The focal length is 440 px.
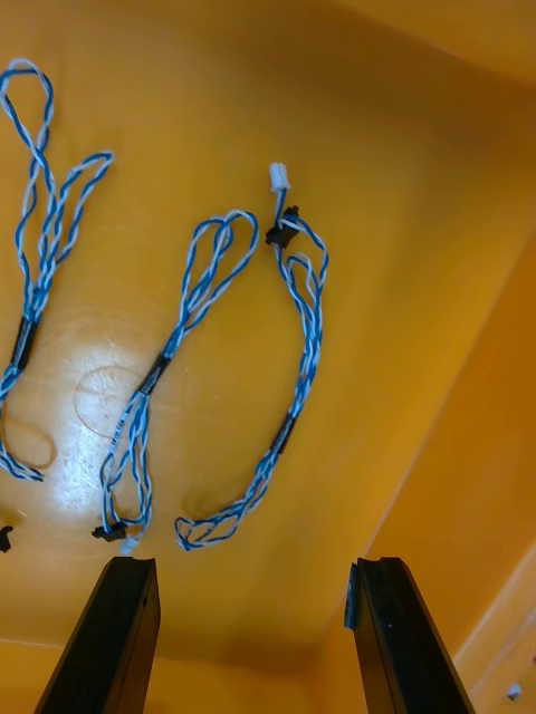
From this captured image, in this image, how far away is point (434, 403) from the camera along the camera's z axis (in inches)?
7.36

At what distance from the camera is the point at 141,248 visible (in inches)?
6.00

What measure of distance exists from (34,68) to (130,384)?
106 mm

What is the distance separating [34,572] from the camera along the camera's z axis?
0.669ft

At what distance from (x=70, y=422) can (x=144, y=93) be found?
122mm

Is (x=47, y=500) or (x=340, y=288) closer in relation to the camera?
(x=340, y=288)

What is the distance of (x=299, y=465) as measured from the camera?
0.193 metres

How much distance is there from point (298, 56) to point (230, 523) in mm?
184

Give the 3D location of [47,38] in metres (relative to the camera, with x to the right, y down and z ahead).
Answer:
(-0.062, -0.094, 0.128)

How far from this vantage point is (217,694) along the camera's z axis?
231 mm

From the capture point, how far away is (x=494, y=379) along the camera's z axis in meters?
0.167

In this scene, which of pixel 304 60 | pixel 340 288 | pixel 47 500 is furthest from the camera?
pixel 47 500

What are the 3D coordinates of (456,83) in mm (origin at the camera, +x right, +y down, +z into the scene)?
(64, -89, 142)

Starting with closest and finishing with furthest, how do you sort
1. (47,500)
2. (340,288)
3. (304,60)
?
(304,60)
(340,288)
(47,500)

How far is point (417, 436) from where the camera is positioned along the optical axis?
0.632 feet

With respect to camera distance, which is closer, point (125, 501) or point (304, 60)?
point (304, 60)

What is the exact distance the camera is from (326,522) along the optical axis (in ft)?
0.678

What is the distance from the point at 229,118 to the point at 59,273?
7.7cm

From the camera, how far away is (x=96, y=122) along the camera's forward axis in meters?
0.137

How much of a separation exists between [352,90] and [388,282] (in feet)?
0.215

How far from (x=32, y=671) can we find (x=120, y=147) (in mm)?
244

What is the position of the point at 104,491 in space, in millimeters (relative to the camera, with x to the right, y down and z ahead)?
(-65, 57, 186)

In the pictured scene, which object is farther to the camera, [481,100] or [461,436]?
[461,436]
